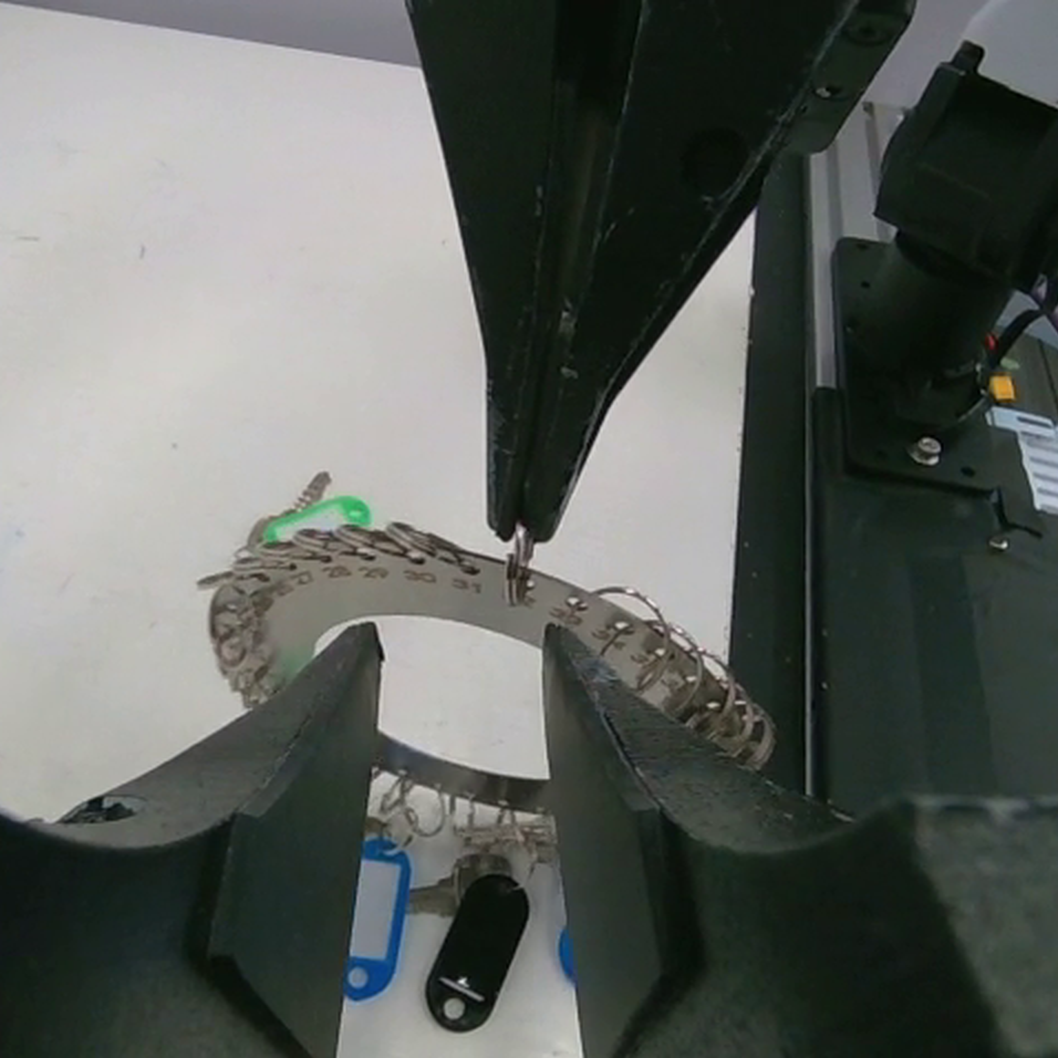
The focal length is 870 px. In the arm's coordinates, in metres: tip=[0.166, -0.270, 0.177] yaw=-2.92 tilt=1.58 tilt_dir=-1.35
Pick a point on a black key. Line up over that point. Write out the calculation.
Black key: pixel (474, 974)
Going straight down, the gripper lands at: (437, 932)
Error right in the image ≈ 0.012 m
Error up in the image ≈ -0.013 m
Image right, in the arm's axes = (cos(yaw), sin(yaw)) = (cos(-2.92), sin(-2.92)) = (-0.976, -0.220)
Image up, in the arm's axes = (-sin(yaw), cos(yaw)) = (0.220, -0.976)
Move = error right × image right + error up × image up = 0.012 × (-0.976, -0.220) + (-0.013) × (0.220, -0.976) = (-0.015, 0.010) m
Target = tip + move = (0.166, -0.270) + (-0.015, 0.010) = (0.151, -0.260) m
Length of the move = √((-0.015)² + 0.010²) = 0.018 m
Lined up already (within 0.02 m)? 0.018 < 0.02, so yes
